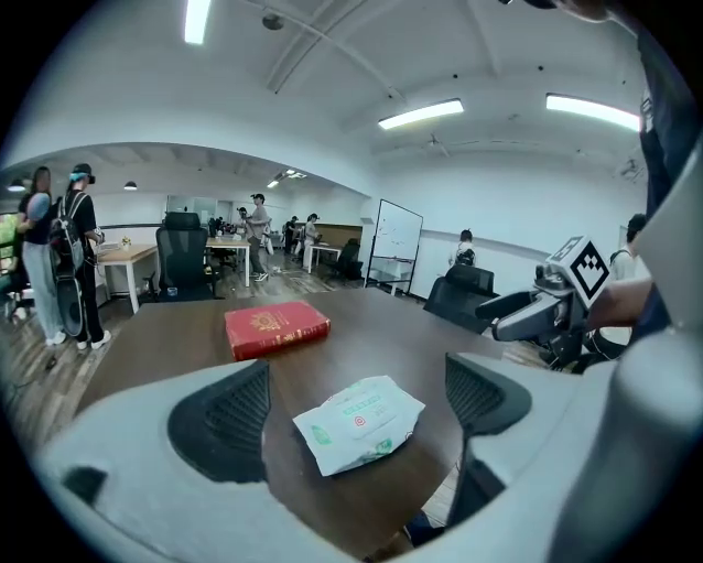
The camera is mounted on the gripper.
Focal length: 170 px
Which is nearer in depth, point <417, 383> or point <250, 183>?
The closer one is point <417, 383>.
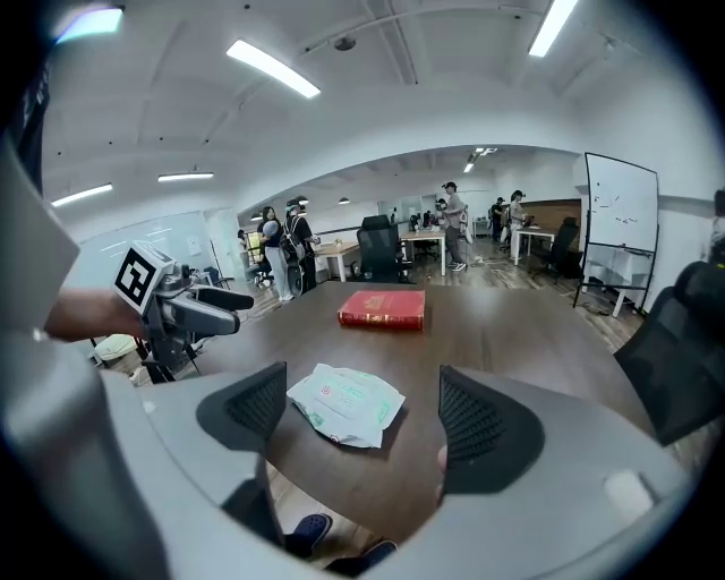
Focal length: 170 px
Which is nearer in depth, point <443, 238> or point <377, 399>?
The closer one is point <377, 399>.
